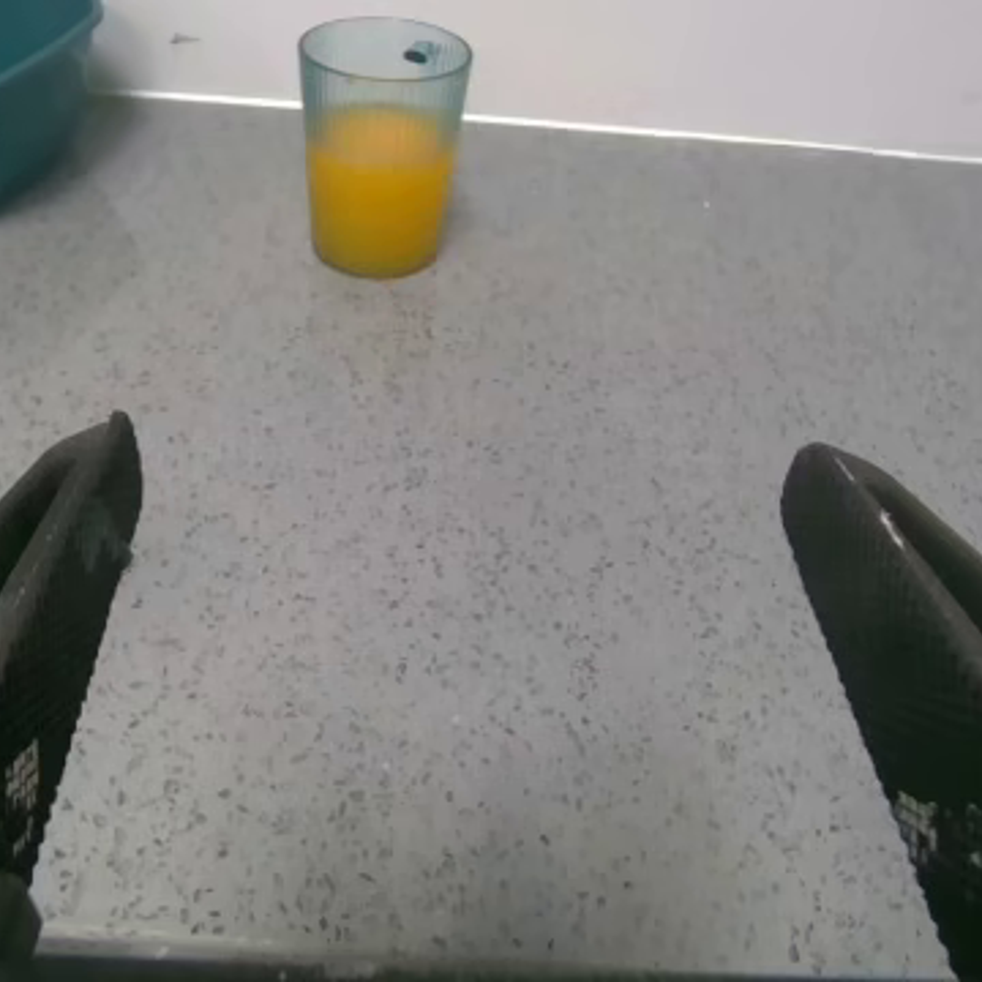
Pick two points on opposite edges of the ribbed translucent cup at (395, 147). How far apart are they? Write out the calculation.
Real size ≈ 7.2 cm
Edge pixels: (309, 147), (454, 147)
Apparent size = 454 - 309 = 145 px
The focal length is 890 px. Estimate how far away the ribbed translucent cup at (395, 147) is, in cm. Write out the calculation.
Depth = focal length × real size / apparent size = 890 × 7.2 / 145 = 44.2 cm
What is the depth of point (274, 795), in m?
0.273
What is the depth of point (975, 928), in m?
0.080
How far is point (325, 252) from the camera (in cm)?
48.2
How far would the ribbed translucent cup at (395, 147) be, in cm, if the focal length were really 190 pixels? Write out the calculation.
Depth = focal length × real size / apparent size = 190 × 7.2 / 145 = 9.4 cm
